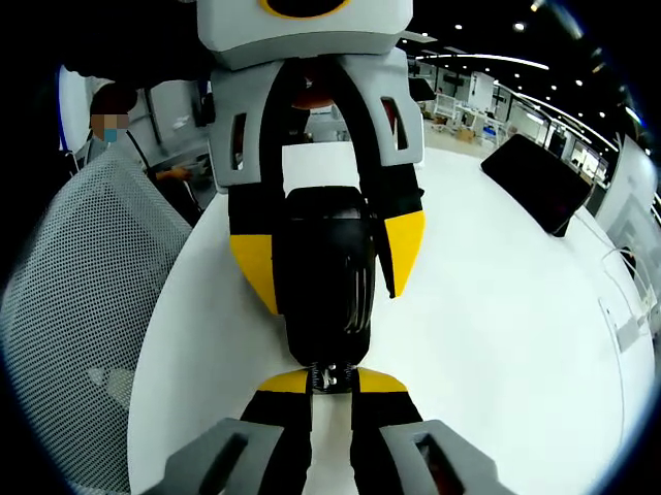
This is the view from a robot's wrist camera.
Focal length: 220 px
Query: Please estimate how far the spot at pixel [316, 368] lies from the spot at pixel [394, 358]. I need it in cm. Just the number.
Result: 5.4
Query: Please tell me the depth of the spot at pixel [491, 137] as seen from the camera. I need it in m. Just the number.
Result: 2.693
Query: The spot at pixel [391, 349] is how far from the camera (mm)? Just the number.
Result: 138
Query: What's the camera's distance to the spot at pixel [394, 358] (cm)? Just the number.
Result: 13.3
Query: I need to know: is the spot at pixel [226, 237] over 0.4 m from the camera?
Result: No.
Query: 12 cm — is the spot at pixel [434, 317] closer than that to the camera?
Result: No.
